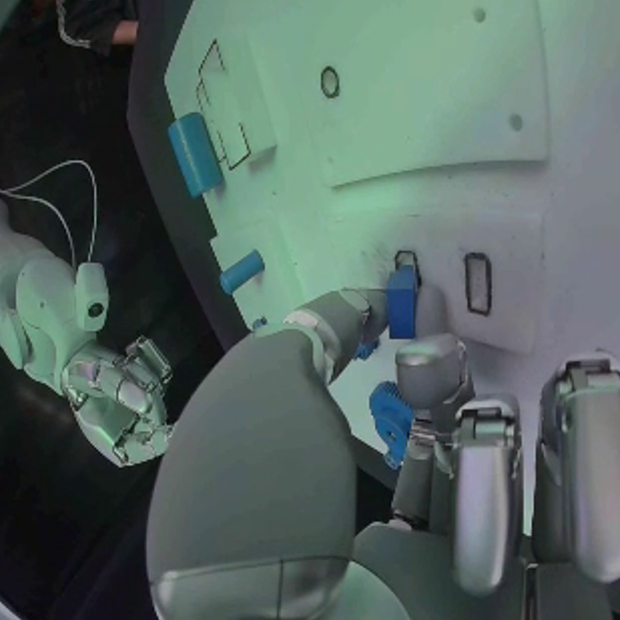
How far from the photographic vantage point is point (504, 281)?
9.1 centimetres

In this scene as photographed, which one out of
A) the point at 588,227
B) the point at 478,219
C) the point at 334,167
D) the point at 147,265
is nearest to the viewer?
the point at 588,227

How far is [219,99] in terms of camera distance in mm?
170

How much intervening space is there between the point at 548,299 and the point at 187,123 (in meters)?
0.27

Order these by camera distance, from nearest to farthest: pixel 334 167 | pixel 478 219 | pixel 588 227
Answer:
pixel 588 227
pixel 478 219
pixel 334 167

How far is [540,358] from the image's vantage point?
0.09 metres

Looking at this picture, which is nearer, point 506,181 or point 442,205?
point 506,181

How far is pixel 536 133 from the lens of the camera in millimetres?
62

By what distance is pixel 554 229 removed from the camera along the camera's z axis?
2.82 inches

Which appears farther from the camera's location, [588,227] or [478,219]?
[478,219]

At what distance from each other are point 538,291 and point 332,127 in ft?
0.36

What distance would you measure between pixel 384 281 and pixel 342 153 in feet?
0.19

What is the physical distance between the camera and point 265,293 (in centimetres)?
27.0

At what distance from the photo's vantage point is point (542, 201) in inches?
2.83

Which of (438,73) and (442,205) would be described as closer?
(438,73)

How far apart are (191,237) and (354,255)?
36.0 centimetres

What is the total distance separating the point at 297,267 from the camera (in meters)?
0.21

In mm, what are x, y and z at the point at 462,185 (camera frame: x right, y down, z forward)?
(58, -43, 95)

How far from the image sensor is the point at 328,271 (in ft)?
0.62

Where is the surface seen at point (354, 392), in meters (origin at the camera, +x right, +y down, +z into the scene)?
(0.040, 0.061, 0.246)

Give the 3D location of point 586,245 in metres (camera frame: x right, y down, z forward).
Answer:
(0.095, -0.024, 0.063)

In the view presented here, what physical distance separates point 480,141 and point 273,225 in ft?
0.53

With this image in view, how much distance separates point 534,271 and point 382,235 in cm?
7.4
